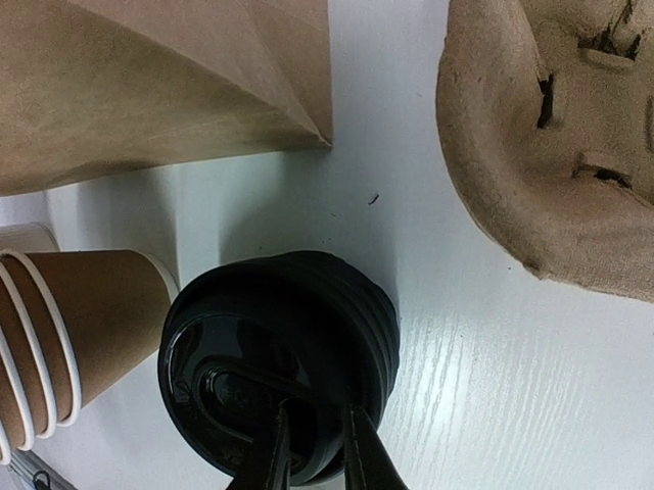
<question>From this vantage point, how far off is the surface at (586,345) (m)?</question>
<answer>0.13 m</answer>
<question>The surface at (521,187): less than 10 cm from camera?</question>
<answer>yep</answer>
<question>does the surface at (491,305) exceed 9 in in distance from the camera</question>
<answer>nope</answer>
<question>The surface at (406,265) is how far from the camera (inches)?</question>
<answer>6 in</answer>
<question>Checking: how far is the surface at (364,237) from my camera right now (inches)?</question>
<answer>6 in</answer>
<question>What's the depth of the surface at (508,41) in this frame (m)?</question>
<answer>0.06 m</answer>
